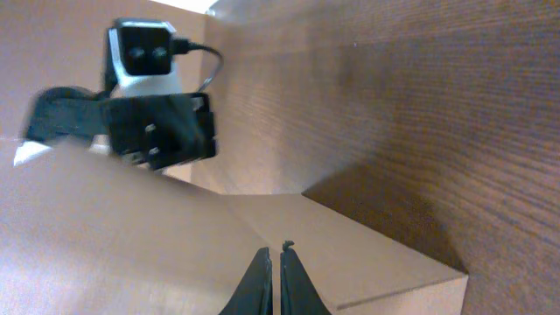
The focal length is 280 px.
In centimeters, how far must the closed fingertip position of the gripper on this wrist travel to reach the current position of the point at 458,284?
12.8

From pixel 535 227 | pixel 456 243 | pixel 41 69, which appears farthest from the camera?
pixel 41 69

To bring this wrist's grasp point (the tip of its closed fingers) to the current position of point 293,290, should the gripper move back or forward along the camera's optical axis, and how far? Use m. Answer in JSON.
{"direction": "back", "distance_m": 0.029}

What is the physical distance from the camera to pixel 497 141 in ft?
0.502

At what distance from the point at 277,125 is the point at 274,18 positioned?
159mm

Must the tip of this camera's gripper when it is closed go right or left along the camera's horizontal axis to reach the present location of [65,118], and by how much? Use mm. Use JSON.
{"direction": "left", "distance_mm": 210}

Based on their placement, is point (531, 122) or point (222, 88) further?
point (222, 88)

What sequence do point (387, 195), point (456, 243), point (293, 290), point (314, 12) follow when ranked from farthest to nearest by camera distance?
point (314, 12)
point (387, 195)
point (456, 243)
point (293, 290)

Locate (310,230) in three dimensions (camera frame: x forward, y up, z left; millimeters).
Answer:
(198, -52, -23)

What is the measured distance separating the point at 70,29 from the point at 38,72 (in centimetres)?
13.6

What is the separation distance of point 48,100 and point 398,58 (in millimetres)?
324

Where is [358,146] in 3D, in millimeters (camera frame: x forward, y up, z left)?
(247, 9, -70)

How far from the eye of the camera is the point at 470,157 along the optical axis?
16.5 cm

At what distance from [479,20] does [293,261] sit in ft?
0.580

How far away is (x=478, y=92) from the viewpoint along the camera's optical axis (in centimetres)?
16.2

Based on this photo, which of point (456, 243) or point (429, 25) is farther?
point (429, 25)

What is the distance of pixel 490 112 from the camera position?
15.6 centimetres

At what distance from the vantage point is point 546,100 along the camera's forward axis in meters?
0.135

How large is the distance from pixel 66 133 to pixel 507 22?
361mm

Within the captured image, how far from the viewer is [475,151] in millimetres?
163

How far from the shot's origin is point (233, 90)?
56.1cm

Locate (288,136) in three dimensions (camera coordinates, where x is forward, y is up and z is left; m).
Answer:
(0.358, 0.026, -0.014)

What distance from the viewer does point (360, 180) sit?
0.242 meters

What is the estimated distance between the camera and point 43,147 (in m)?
0.280

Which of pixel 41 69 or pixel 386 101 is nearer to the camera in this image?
pixel 386 101

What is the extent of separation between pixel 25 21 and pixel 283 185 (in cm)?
79.9

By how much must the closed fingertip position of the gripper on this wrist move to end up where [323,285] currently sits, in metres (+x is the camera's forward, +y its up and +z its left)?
(0.030, -0.022, -0.020)
